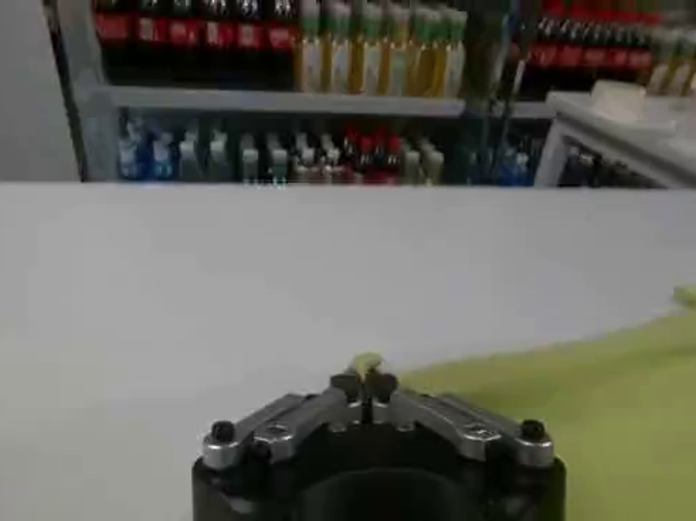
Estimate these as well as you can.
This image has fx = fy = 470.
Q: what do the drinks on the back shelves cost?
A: can't tell from the photo
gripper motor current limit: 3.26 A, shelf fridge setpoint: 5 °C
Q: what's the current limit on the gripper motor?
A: The gripper motor current limit is 3.26 A.
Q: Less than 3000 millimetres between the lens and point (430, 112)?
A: yes
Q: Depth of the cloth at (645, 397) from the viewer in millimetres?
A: roughly 270 millimetres
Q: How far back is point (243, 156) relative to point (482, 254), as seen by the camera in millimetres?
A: roughly 776 millimetres
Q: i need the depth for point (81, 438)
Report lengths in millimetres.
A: roughly 213 millimetres
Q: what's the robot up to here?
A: looks like manipulating a cloth, maybe folding or spreading it
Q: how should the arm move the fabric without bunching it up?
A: pinch an edge, pull slowly and keep it low
